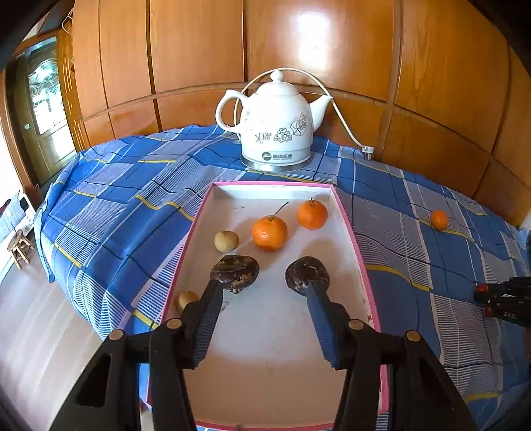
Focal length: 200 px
Query: Reading the image from its left edge, does the small yellowish fruit at column 225, row 240 come later than the round orange fruit at column 312, row 214? Format: JSON
Result: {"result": "no"}
Query: If the robot collected items in top-down order as shown in the photo, which of the white ceramic kettle or the small yellowish fruit at column 225, row 240 would be collected later? Format: JSON
Result: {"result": "the small yellowish fruit"}
Query: When the small yellowish fruit at column 225, row 240 is pulled away from the round orange fruit at column 312, row 214, which side of the small yellowish fruit at column 225, row 240 goes last, right or left? Format: JSON
Result: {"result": "right"}
